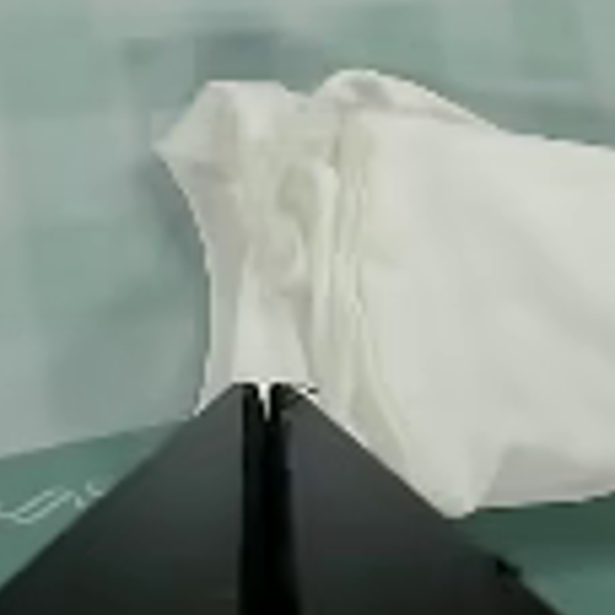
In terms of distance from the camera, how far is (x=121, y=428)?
463 mm

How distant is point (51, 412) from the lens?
45.3 centimetres

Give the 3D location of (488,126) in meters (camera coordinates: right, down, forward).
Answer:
(0.075, -0.075, 0.534)

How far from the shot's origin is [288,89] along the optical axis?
50.9cm

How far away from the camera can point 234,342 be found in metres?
0.483

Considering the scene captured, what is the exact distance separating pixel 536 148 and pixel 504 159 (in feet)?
0.054

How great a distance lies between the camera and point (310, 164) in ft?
1.630

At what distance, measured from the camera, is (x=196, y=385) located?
47.8 cm

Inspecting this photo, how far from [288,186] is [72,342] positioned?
0.103 m

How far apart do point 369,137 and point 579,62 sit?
5.08 inches

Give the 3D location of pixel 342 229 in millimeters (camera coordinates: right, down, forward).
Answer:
(13, -30, 498)

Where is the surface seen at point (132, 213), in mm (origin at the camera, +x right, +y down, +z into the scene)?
(-64, -35, 475)

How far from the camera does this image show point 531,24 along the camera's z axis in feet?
1.864

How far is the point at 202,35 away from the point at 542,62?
161 mm

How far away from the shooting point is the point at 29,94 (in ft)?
1.515

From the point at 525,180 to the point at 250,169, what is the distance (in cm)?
11.3

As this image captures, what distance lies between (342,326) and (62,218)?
4.43 inches

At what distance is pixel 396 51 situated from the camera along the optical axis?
0.535m
